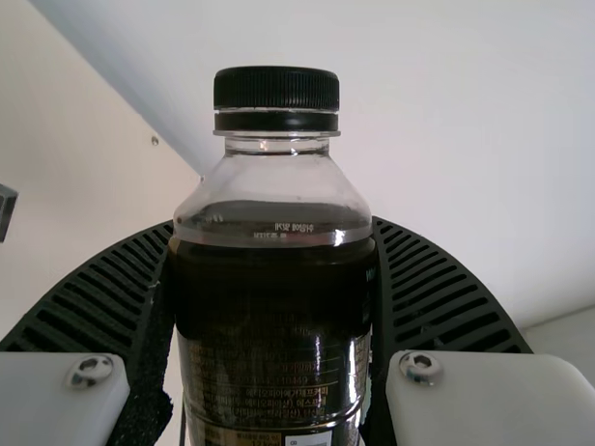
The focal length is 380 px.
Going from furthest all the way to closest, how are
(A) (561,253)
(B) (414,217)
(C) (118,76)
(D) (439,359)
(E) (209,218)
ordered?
(A) (561,253) > (B) (414,217) > (C) (118,76) > (E) (209,218) > (D) (439,359)

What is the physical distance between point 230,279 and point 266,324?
0.048 feet

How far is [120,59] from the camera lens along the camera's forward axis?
548 millimetres

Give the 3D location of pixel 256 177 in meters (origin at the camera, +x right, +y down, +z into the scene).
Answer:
(-0.011, -0.012, 0.102)

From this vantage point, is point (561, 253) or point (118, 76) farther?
point (561, 253)

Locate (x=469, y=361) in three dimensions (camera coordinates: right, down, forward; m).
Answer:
(0.031, 0.025, 0.068)

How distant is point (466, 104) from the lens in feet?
1.930

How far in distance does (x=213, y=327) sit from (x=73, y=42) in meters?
0.534

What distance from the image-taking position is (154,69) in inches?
22.21

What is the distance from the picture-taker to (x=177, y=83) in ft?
1.904

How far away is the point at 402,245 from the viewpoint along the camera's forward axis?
111mm

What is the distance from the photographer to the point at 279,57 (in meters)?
0.529

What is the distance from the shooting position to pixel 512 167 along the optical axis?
69.9cm

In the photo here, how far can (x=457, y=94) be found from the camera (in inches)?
22.58

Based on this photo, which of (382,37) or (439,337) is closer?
(439,337)

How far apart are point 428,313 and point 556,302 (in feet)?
4.532

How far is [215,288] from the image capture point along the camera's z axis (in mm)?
95

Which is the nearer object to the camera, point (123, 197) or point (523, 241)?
point (123, 197)

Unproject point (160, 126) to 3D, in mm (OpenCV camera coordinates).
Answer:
(-239, -168, 653)

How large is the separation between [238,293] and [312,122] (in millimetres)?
50

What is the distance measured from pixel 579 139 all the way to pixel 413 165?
28.1 cm

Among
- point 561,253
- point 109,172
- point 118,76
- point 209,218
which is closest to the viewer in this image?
point 209,218

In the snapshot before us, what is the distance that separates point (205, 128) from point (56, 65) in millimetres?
264
